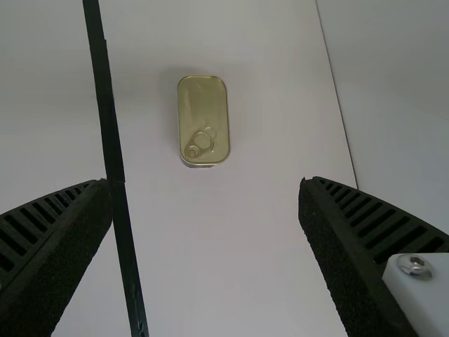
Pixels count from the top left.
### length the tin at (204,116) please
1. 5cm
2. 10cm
2. 10cm

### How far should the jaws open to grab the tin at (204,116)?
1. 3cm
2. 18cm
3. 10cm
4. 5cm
4. 5cm

